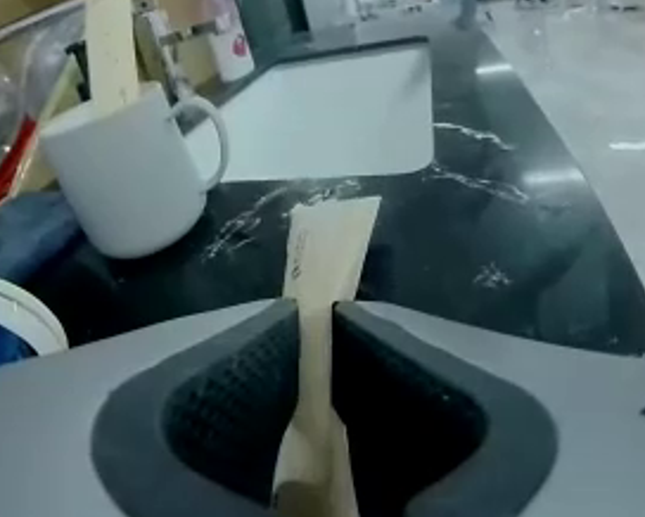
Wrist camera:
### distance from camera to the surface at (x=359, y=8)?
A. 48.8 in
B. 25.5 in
A

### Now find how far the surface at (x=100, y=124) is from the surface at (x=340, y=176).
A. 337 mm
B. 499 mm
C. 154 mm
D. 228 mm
C

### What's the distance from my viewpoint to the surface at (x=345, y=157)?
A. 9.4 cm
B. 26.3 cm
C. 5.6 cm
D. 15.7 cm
B

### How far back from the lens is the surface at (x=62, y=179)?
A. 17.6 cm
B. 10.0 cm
A

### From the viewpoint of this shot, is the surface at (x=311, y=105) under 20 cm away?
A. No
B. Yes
A

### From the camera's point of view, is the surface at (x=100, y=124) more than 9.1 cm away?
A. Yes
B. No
A

